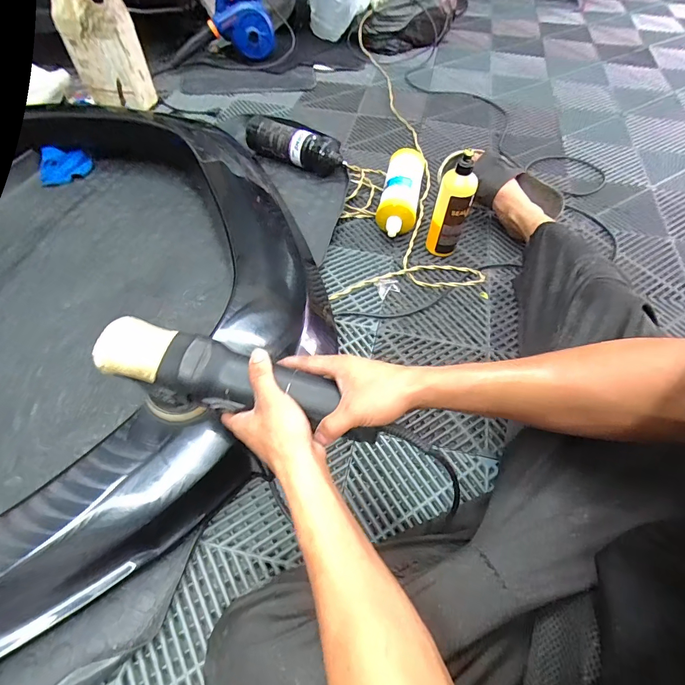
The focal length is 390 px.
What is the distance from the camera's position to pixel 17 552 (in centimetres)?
41.2

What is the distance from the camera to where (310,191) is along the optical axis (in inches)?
35.92

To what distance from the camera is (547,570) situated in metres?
0.340

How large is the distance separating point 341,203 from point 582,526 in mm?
762

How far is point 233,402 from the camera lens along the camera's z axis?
0.396 m

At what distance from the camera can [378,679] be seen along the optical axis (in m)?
0.241

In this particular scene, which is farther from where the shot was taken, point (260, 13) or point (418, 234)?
point (260, 13)

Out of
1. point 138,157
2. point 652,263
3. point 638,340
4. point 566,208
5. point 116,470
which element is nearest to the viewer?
point 638,340

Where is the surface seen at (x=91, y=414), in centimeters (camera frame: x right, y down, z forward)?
(-38.9, 11.1, 59.7)

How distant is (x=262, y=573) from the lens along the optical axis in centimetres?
48.9

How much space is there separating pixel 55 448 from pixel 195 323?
0.922 ft

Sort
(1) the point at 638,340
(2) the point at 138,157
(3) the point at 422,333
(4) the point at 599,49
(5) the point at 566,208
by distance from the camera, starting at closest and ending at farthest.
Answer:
(1) the point at 638,340
(3) the point at 422,333
(5) the point at 566,208
(2) the point at 138,157
(4) the point at 599,49

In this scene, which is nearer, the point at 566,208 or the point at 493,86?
the point at 566,208

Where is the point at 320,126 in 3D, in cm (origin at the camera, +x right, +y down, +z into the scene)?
(-6.6, -64.7, 115.8)

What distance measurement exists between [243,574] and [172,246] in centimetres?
63.8

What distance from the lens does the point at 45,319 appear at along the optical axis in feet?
2.242

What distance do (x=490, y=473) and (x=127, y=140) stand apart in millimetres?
1197

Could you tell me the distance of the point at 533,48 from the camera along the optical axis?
1.400 metres

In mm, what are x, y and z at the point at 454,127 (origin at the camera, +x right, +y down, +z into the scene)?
(314, -600, 1079)

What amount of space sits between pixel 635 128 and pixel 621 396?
1.195m

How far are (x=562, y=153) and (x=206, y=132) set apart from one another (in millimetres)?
920

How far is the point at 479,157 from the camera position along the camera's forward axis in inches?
32.62

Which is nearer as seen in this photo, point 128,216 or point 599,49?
point 128,216
